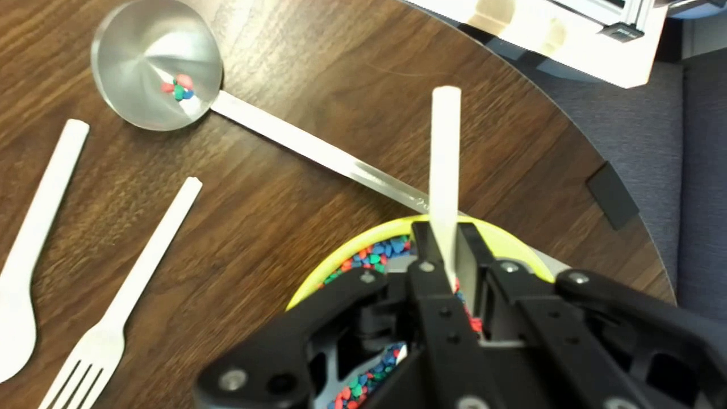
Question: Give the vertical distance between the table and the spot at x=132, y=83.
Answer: Its height is 3.2 centimeters.

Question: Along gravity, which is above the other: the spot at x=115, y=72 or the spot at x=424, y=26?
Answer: It's the spot at x=115, y=72.

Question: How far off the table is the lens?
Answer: The camera is at 26.5 centimeters.

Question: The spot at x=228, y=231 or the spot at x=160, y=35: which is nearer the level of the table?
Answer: It's the spot at x=228, y=231.

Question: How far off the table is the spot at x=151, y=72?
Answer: Its height is 2.1 centimeters.

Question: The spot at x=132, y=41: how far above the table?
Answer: Its height is 3.9 centimeters.

